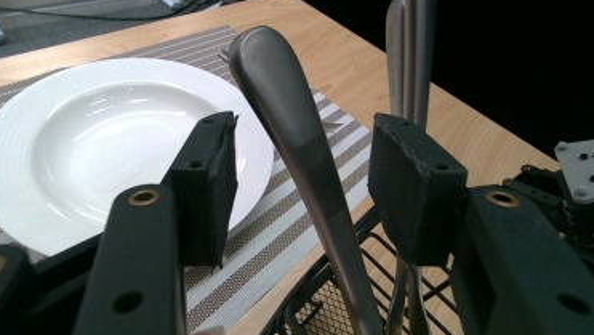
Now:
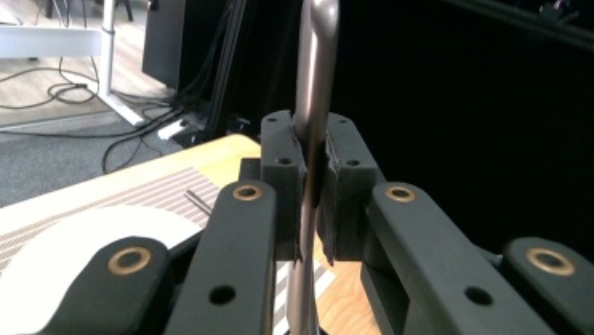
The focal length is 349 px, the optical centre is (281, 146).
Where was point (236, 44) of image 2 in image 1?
out of view
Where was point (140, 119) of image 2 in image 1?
[177, 0]
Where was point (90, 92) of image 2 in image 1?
out of view
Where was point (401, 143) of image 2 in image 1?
[481, 19]
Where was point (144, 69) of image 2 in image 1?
out of view
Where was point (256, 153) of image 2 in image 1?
[307, 14]
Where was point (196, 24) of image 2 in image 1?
out of view
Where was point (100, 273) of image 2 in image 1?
on the gripper
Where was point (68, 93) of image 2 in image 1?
out of view
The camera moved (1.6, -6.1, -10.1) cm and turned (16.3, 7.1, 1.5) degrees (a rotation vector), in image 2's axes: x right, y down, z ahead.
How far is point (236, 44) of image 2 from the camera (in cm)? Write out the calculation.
Match in image 1: out of view, so can't triangulate
Depth by eye ~ 159.0 cm
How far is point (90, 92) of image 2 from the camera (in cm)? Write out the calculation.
Match in image 1: out of view, so can't triangulate
Depth by eye ~ 207.2 cm
